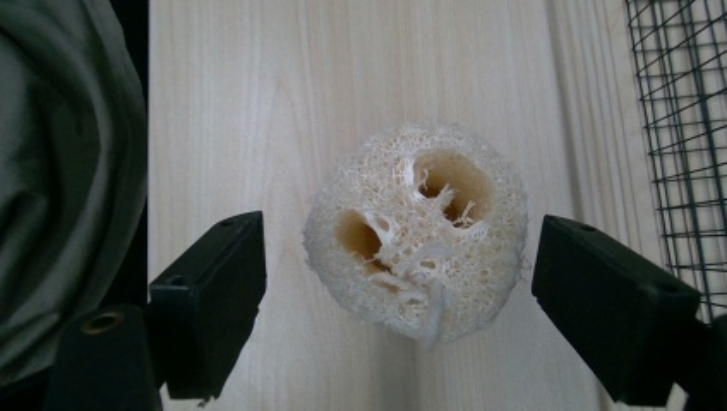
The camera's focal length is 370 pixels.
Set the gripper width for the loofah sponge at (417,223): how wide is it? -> 5.8 cm
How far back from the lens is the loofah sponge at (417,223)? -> 10.1 cm
